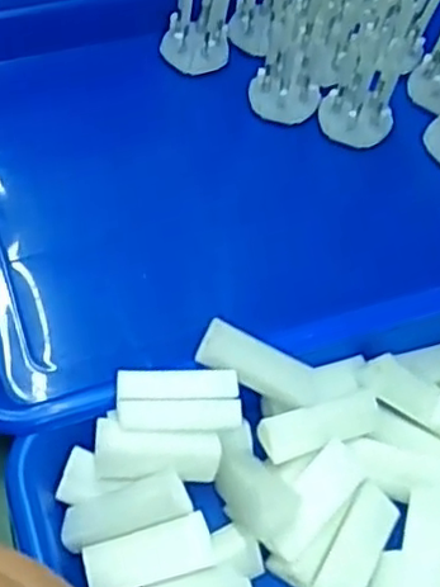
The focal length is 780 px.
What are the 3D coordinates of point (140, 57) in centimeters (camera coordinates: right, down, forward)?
(-4.7, -13.9, 44.5)

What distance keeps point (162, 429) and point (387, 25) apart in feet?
0.921

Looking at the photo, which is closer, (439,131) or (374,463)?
(374,463)

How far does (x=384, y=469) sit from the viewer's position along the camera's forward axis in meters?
0.317

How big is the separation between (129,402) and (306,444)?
0.072 m

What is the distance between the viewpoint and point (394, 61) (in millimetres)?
450

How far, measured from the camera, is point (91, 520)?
11.40 inches

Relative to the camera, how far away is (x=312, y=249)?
46.1 cm

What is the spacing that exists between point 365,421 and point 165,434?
0.267 ft

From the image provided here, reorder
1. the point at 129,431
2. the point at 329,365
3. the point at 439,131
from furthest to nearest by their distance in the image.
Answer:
the point at 439,131
the point at 329,365
the point at 129,431

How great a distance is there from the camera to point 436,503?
312 millimetres

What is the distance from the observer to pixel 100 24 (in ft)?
1.450

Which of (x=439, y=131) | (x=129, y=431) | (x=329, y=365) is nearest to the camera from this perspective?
(x=129, y=431)

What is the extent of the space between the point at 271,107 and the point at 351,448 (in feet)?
0.638

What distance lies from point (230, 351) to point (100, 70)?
0.723 ft

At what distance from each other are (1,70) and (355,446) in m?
0.285

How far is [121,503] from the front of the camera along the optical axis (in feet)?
0.953

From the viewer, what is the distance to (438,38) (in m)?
0.436

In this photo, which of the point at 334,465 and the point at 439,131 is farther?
the point at 439,131

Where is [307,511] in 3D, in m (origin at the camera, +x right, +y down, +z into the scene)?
(0.031, 0.079, 0.296)

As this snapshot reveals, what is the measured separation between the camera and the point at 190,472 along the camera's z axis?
295mm

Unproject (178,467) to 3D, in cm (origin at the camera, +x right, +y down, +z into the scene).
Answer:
(-1.6, 6.3, 29.1)

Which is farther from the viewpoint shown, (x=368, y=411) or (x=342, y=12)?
(x=342, y=12)
